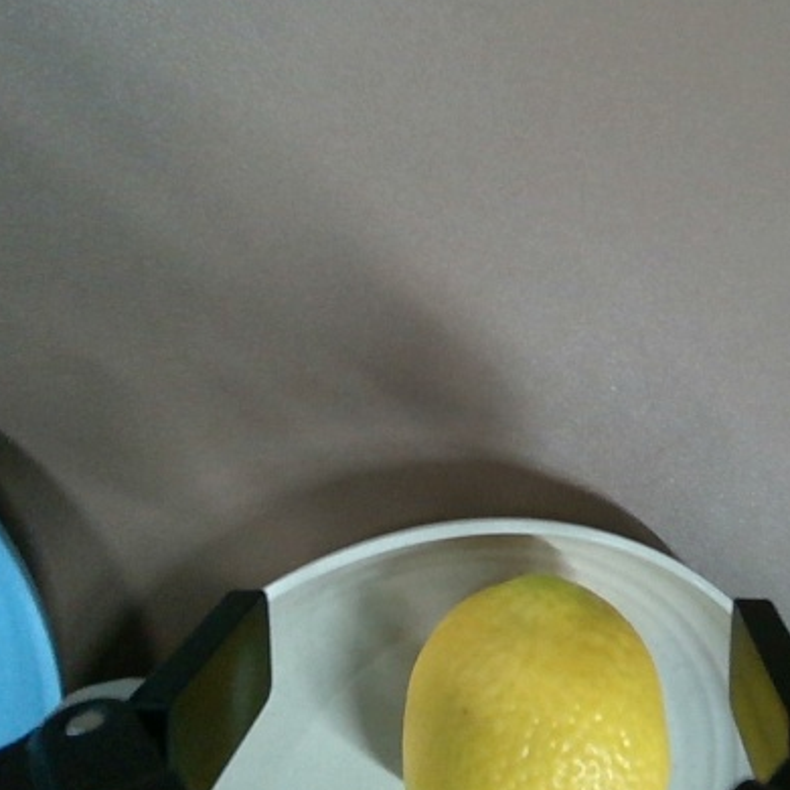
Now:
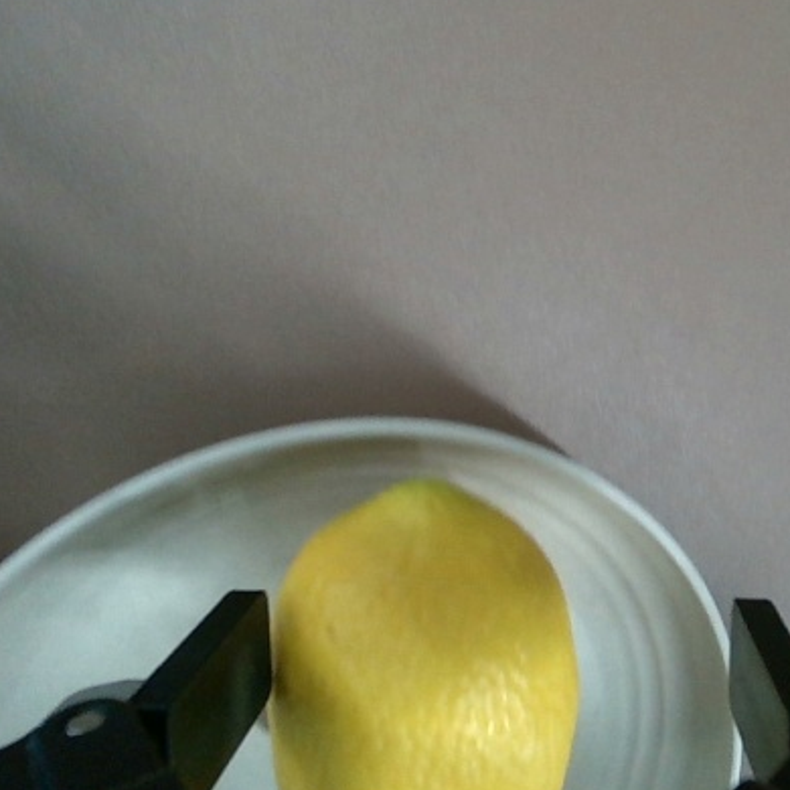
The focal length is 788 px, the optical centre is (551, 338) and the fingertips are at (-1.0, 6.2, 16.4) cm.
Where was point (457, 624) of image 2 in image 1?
[573, 713]
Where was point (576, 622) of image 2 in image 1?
[668, 706]
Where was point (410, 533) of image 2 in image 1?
[532, 629]
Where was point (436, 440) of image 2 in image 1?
[549, 537]
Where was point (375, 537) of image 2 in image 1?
[502, 630]
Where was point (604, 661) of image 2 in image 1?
[687, 727]
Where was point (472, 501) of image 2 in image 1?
[584, 595]
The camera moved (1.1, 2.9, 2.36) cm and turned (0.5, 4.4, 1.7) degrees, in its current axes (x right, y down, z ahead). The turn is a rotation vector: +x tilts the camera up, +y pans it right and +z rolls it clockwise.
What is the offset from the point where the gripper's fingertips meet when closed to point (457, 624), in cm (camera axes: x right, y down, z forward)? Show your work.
Match in image 1: (573, 713)
Lens distortion: small
Corrected for the turn = (573, 713) rotated by (-0.5, -4.4, -1.7) degrees = (524, 722)
Disparity in y = 722 - 624 = 98 px
Pixels from centre = 722 - 338 = 384 px
Depth = (focal length * move down - pixels from centre * move ahead) / disparity = (788 * 2.9 - 384 * 2.36) / 98 = (2285.2 - 906.24) / 98 = 1378.96 / 98 = 14.1 cm
Right of the camera = (x - centre x) * depth / focal length = (457 - 551) * 14.1 / 788 = -1.7 cm
Down from the camera = (y - centre y) * depth / focal length = (624 - 338) * 14.1 / 788 = 5.1 cm
Offset = (right, down, depth) - fingertips = (-1.7, 5.1, 14.1) - (-1.0, 6.2, 16.4) = (-0.7, -1.1, -2.3) cm
If I closed now, would that point be between the fingertips? maybe
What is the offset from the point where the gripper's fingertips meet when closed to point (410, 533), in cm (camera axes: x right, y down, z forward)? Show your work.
Match in image 1: (532, 629)
Lens distortion: small
Corrected for the turn = (532, 629) rotated by (-0.5, -4.4, -1.7) degrees = (480, 639)
Disparity in y = 639 - 533 = 106 px
Pixels from centre = 639 - 338 = 301 px
Depth = (focal length * move down - pixels from centre * move ahead) / disparity = (788 * 2.9 - 301 * 2.36) / 106 = (2285.2 - 710.36) / 106 = 1574.84 / 106 = 14.9 cm
Right of the camera = (x - centre x) * depth / focal length = (410 - 551) * 14.9 / 788 = -2.7 cm
Down from the camera = (y - centre y) * depth / focal length = (533 - 338) * 14.9 / 788 = 3.7 cm
Offset = (right, down, depth) - fingertips = (-2.7, 3.7, 14.9) - (-1.0, 6.2, 16.4) = (-1.7, -2.5, -1.5) cm
If I closed now, would that point be between the fingertips? no
